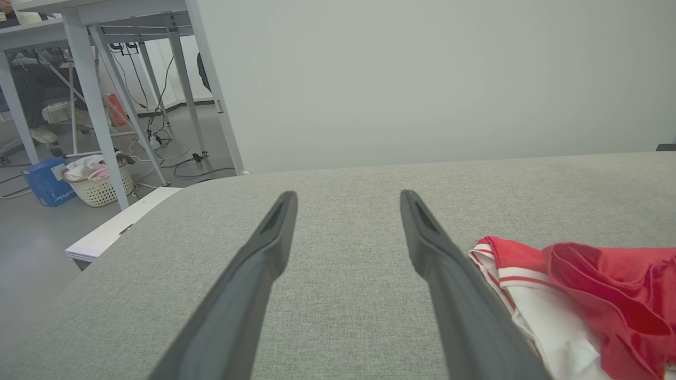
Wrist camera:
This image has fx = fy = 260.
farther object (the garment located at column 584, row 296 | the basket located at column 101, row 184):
the basket
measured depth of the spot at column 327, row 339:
8.6 in
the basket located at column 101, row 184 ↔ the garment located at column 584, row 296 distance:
64.3 in
